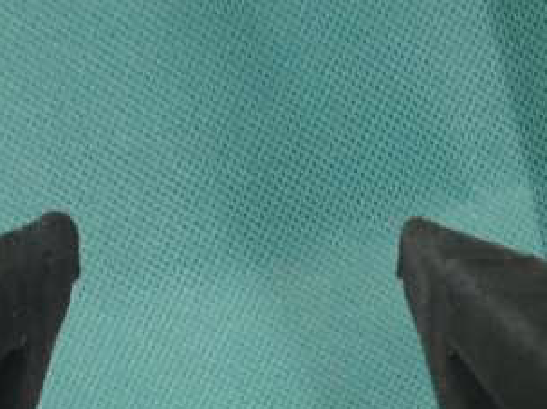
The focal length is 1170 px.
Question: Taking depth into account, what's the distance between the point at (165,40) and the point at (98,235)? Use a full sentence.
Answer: Taking depth into account, the point at (165,40) and the point at (98,235) are 3.7 cm apart.

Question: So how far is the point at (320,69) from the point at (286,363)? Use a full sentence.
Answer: The point at (286,363) lies at a distance from the point at (320,69) of about 5.4 cm.

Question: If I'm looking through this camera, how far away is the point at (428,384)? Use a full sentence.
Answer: Along the camera's viewing axis, the point at (428,384) is 21.9 cm out.

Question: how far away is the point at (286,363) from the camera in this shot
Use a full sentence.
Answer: The range from the camera to the point at (286,363) is 21.7 cm.

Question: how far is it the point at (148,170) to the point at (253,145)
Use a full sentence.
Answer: The straight-line distance between the point at (148,170) and the point at (253,145) is 1.9 cm.

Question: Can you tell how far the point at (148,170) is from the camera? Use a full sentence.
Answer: Along the camera's viewing axis, the point at (148,170) is 21.0 cm out.

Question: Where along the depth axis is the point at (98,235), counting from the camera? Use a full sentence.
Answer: The distance from the camera to the point at (98,235) is 21.1 cm.

